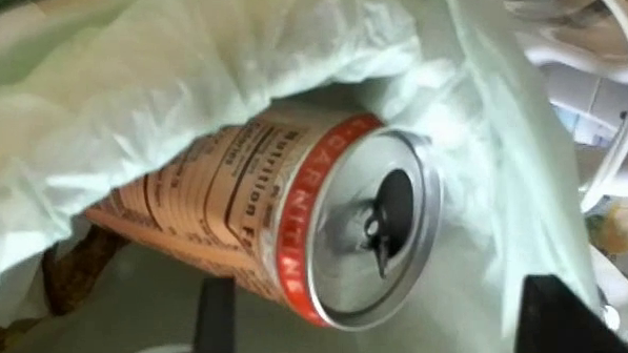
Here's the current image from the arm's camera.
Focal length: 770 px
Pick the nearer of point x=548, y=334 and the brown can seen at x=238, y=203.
point x=548, y=334

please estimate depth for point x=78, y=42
14.8 cm

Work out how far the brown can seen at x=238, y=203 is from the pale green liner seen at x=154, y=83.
4.8 cm

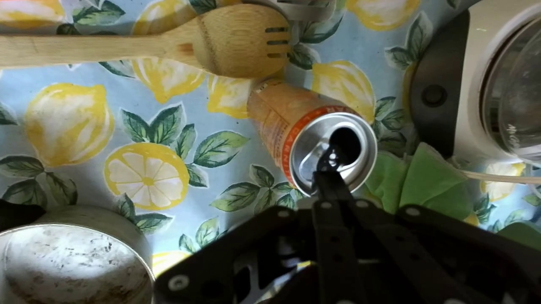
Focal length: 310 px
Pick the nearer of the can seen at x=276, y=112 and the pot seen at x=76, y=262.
the can

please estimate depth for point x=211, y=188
33.3 cm

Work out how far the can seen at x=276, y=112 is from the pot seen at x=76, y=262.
27.5 cm

